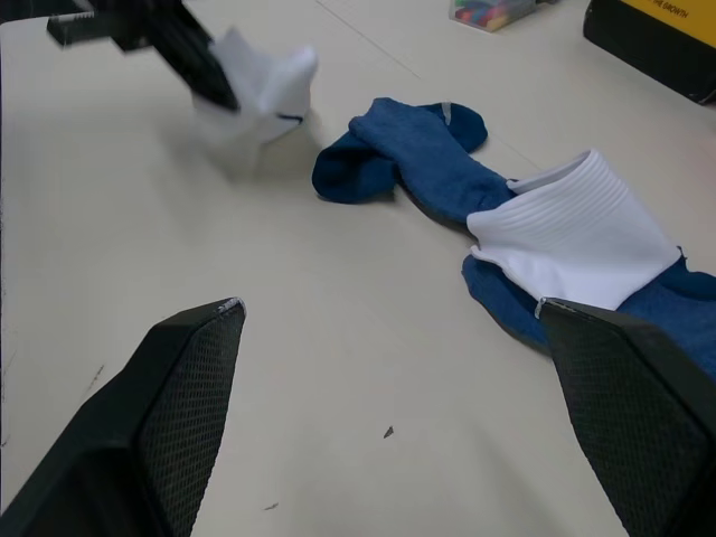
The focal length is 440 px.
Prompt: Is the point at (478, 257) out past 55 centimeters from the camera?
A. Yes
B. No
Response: B.

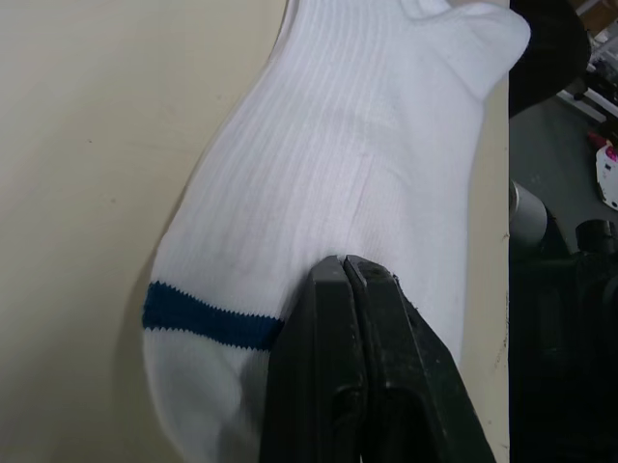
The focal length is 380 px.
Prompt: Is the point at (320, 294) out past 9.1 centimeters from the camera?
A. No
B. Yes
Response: A.

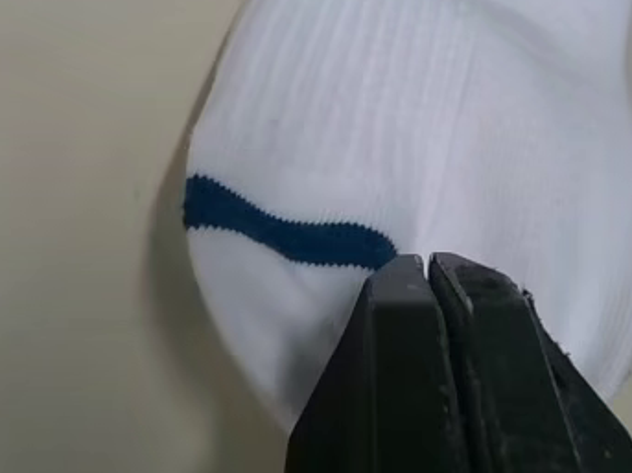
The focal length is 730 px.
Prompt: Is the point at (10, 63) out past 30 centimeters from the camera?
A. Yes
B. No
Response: B.

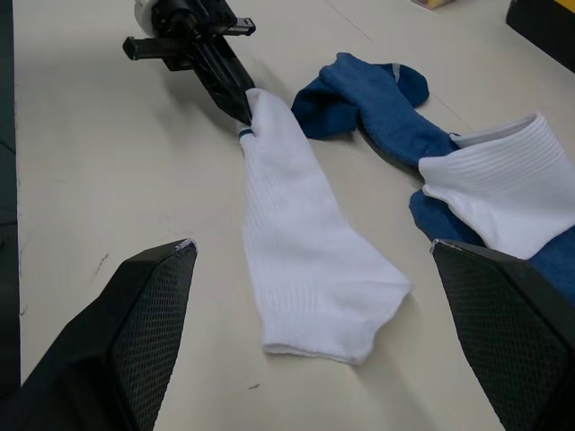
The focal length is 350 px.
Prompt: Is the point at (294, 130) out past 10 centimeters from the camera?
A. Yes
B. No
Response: A.

